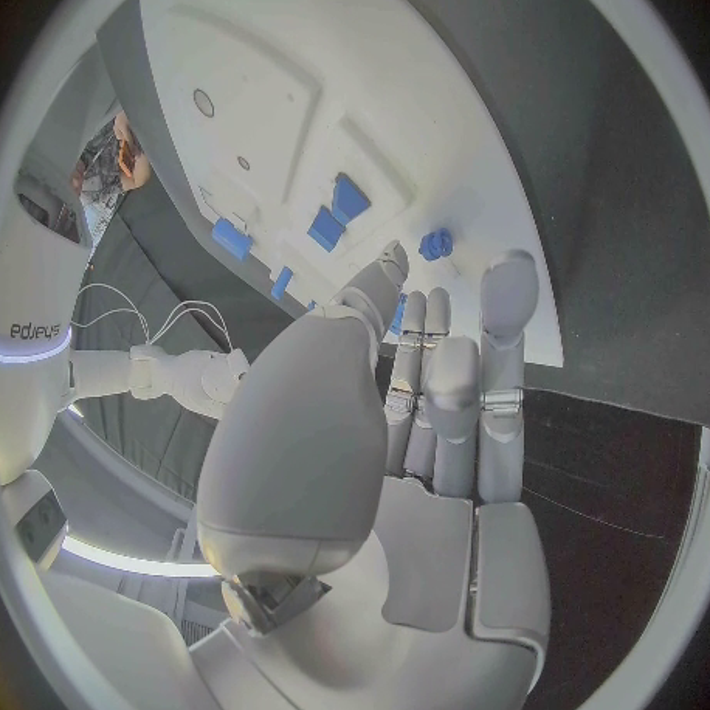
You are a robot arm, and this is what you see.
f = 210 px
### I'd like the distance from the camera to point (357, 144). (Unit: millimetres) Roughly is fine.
Roughly 84mm.

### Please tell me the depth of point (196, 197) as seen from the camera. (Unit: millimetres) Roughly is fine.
Roughly 262mm.

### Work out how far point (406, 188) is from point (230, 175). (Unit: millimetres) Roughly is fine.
Roughly 182mm.

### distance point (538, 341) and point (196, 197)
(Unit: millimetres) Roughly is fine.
Roughly 491mm.

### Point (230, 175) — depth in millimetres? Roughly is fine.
Roughly 161mm.

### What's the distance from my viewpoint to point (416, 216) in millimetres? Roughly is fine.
Roughly 114mm.

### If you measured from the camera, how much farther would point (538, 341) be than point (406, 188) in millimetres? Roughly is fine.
Roughly 36mm.

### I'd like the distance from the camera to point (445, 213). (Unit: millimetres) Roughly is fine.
Roughly 100mm.

